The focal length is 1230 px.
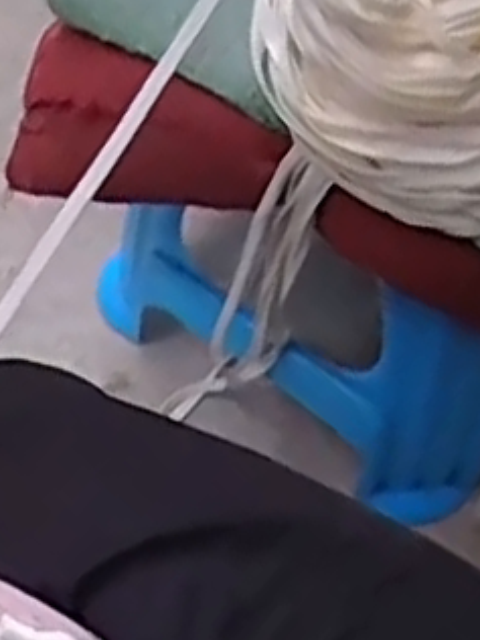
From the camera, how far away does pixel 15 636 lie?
41.1cm

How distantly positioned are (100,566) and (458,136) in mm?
270

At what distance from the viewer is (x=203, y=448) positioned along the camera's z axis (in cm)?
50.1

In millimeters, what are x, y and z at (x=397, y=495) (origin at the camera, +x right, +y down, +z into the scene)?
(110, 122, 851)

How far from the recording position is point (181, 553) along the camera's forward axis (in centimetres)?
44.5

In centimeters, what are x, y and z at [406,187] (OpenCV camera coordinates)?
(8.1, -6.4, 59.9)

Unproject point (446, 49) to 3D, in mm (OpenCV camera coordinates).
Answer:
(95, -124, 566)

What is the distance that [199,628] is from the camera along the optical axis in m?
0.438

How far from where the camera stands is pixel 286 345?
2.586 ft

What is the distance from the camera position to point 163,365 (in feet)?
2.939

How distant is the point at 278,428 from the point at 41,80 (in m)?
0.316

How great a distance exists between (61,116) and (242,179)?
0.113 meters

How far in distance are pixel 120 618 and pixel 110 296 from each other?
510 mm

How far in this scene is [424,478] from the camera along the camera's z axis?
0.846 metres

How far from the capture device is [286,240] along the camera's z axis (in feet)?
2.205

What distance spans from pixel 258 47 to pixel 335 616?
314mm

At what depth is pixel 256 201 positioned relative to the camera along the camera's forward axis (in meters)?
0.663
